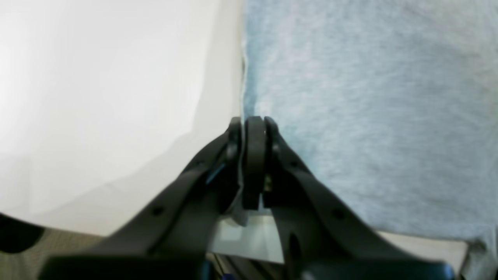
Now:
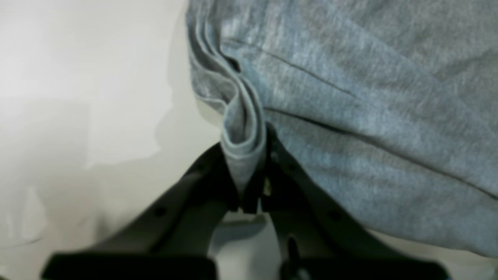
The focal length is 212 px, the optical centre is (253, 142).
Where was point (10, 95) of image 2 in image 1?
out of view
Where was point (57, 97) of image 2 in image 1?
out of view
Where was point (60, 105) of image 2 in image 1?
out of view
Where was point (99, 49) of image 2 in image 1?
out of view
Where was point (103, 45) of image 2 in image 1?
out of view
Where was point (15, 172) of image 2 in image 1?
out of view
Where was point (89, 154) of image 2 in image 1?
out of view
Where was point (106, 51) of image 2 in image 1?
out of view
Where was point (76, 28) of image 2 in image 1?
out of view
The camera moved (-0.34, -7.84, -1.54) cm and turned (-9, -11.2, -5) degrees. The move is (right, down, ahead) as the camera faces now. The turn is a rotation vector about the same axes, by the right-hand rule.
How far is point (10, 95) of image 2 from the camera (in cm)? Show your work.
Same point in image 1: out of view, so can't triangulate
Estimated depth ~ 9.5 cm
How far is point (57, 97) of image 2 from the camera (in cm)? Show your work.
Same point in image 1: out of view, so can't triangulate
Estimated depth ~ 9.9 cm
